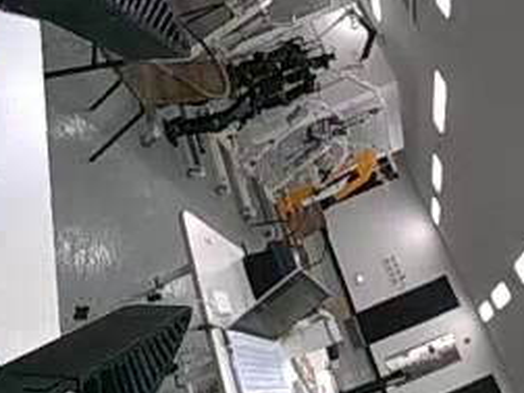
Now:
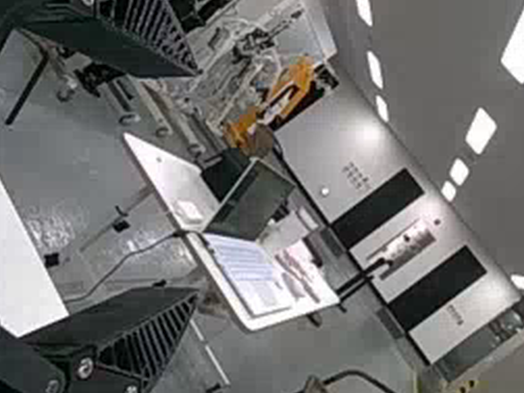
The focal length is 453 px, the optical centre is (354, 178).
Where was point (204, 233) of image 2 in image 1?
[229, 330]
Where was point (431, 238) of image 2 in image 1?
[457, 356]
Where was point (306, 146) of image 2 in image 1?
[352, 231]
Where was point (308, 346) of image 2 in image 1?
out of view
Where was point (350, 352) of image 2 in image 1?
out of view
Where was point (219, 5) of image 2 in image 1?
[306, 91]
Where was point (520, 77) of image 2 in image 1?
out of view
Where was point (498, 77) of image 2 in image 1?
out of view
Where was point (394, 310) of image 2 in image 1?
out of view
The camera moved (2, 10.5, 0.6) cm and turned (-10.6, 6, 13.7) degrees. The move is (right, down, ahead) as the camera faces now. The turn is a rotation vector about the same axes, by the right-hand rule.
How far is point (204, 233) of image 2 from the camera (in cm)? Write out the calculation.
Same point in image 1: (229, 330)
Lens distortion: small
With the camera's turn undone = (229, 330) rotated by (10.6, -6, -13.7) degrees = (214, 275)
Parallax in y = 275 − 233 = 42 px
Pixels from centre = 275 − 178 = 97 px
Depth = (focal length × move down − pixels from centre × move ahead) ÷ parallax = (453 × 10.5 − 97 × 0.6) ÷ 42 = (4756.5 − 58.2) ÷ 42 = 4698.3 ÷ 42 = 111.9 cm
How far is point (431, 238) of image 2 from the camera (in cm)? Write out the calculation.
Same point in image 1: (457, 356)
Lens distortion: small
With the camera's turn undone = (457, 356) rotated by (10.6, -6, -13.7) degrees = (431, 241)
Parallax in y = 241 − 238 = 3 px, too small to triangulate
Estimated depth ≈ 927.8 cm
